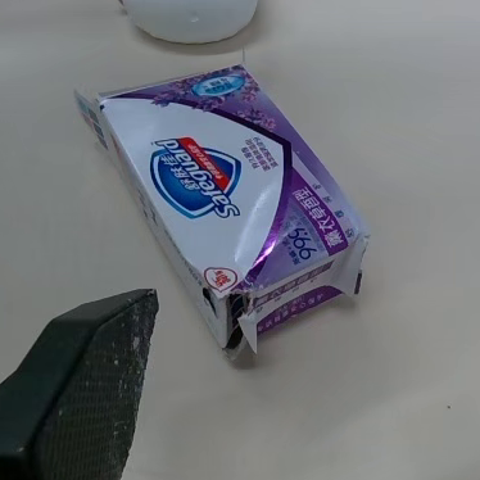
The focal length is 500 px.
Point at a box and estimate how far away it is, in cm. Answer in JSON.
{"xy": [262, 238], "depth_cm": 14.4}
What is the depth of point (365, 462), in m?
0.138
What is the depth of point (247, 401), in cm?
14.9
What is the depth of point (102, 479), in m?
0.073
